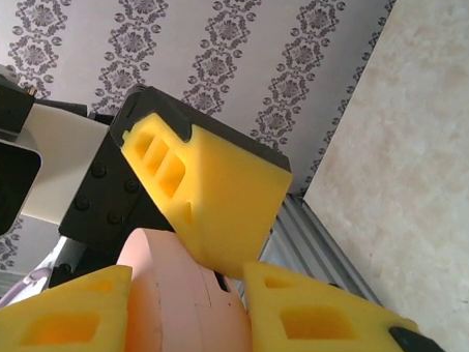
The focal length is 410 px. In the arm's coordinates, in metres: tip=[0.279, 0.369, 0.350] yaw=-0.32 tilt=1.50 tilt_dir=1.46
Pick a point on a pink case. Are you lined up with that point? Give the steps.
Pink case: pixel (189, 326)
Where the gripper would land if it went straight down: (189, 282)
Error right in the picture ~ 0.007 m
Error up in the picture ~ -0.014 m
Picture right, in the arm's axes = (cos(yaw), sin(yaw)) = (cos(-0.32), sin(-0.32)) = (0.949, -0.315)
Picture up, in the arm's axes = (-sin(yaw), cos(yaw)) = (0.315, 0.949)
Move = error right * picture right + error up * picture up = 0.007 * (0.949, -0.315) + (-0.014) * (0.315, 0.949) = (0.002, -0.015) m
New position = tip + move = (0.279, 0.369) + (0.002, -0.015) = (0.281, 0.354) m
Distance to move = sqrt(0.002**2 + (-0.015)**2) = 0.015 m
Lined up (within 0.02 m)? 0.015 < 0.02, so yes
